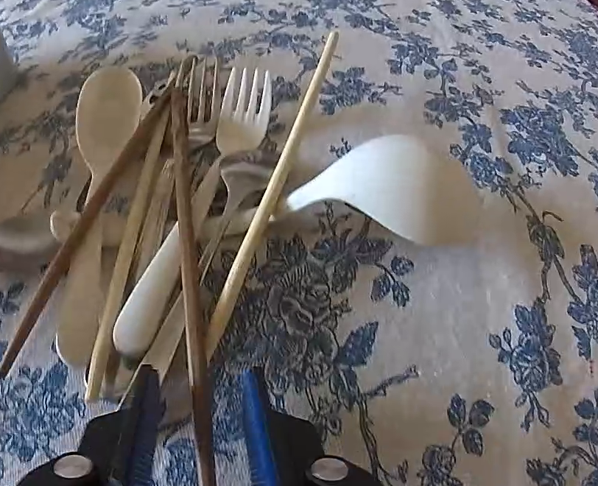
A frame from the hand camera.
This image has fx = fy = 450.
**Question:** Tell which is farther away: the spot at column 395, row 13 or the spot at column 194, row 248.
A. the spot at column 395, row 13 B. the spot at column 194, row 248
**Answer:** A

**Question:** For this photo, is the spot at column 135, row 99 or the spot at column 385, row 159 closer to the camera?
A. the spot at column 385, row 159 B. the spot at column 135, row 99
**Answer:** A

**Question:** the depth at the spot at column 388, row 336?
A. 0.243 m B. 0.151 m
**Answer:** B

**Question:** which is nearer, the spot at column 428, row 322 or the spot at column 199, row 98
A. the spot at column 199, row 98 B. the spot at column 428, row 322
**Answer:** B

